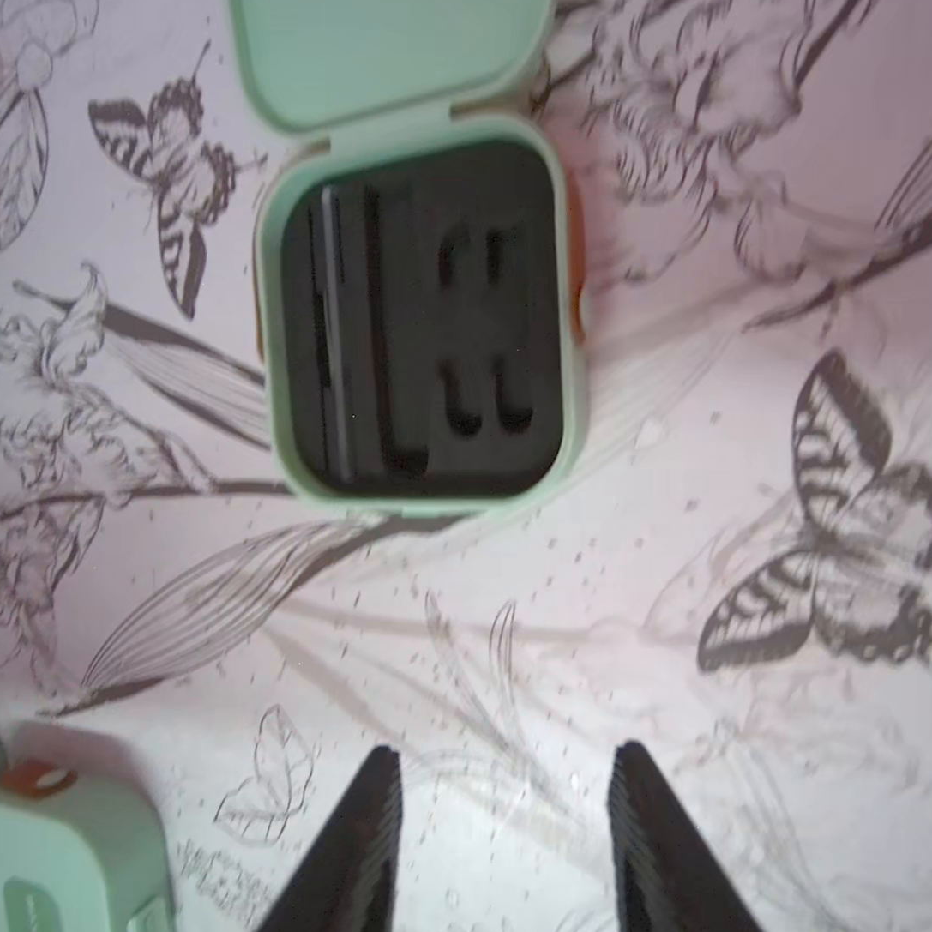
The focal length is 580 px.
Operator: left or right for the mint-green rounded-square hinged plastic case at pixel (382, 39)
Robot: left
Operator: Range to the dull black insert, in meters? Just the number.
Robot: 0.183
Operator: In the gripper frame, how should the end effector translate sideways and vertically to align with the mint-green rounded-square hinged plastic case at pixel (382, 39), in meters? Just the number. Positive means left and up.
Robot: +0.040, +0.115
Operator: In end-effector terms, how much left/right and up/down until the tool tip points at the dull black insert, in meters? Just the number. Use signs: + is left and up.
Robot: +0.028, +0.049
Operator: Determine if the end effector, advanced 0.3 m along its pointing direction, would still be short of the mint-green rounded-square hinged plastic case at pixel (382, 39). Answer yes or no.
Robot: No.
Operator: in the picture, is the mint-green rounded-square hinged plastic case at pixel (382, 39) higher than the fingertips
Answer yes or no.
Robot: Yes.
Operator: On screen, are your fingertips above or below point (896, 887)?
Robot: Above.
